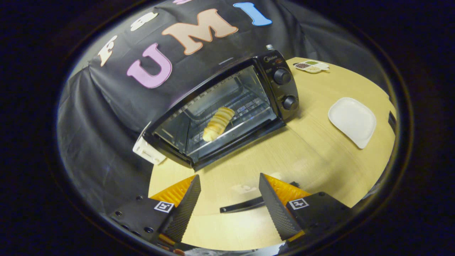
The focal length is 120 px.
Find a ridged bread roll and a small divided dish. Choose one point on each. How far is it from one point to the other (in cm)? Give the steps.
Ridged bread roll: at (218, 123), depth: about 24.6 cm
Small divided dish: at (312, 66), depth: about 36.9 cm
Gap across the image: about 55.6 cm
Depth gap = 36.9 - 24.6 = 12.3 cm
Distance = sqrt(gap across the image^2 + depth gap^2) = sqrt(55.6^2 + 12.3^2) = 56.9 cm
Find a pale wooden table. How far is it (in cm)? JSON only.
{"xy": [320, 156], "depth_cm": 18.3}
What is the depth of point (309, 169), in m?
0.180
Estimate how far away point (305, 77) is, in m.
0.366
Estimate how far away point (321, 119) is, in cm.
23.1
